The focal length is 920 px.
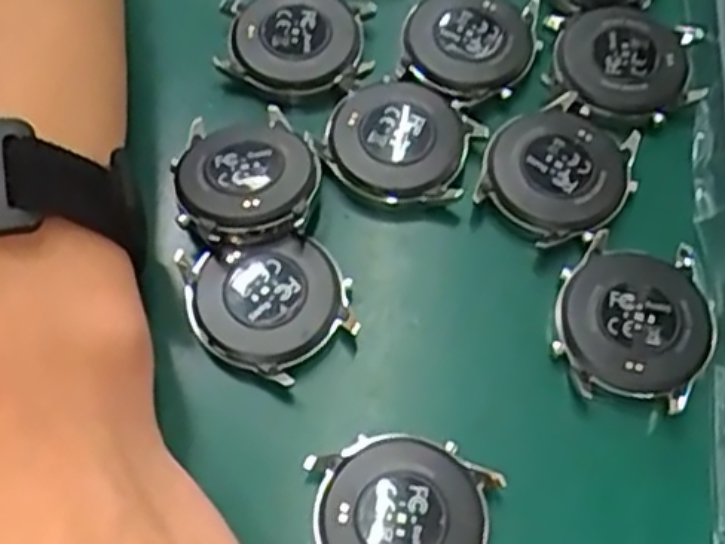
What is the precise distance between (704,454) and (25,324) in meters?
0.19

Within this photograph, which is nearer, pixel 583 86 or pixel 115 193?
pixel 115 193

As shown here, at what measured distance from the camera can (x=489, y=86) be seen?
308mm

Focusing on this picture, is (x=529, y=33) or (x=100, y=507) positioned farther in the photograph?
(x=529, y=33)

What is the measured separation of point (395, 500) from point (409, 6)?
17.0 cm

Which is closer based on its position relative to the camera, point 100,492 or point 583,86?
point 100,492

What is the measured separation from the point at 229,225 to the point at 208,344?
0.117ft

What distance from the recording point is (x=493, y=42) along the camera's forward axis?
0.31 meters

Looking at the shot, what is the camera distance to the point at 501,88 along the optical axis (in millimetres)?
309

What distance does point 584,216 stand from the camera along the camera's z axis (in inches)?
11.03

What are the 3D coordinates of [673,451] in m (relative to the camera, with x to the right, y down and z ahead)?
(0.091, 0.052, 0.269)

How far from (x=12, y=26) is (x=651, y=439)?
8.74 inches

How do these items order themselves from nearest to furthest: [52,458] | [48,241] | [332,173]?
1. [52,458]
2. [48,241]
3. [332,173]

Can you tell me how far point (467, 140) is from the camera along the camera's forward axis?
304 mm

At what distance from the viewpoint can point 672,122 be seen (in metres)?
0.31

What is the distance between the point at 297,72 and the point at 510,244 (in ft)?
0.30

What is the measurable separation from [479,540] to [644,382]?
0.07m

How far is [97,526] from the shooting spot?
20.9 cm

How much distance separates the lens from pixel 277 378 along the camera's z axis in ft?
0.86

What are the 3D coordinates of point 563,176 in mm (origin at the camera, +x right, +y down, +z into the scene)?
(63, -30, 289)

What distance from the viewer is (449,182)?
0.29 metres

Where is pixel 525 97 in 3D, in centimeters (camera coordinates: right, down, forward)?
(5.6, -6.0, 31.8)

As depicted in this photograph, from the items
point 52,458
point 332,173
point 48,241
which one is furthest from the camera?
point 332,173
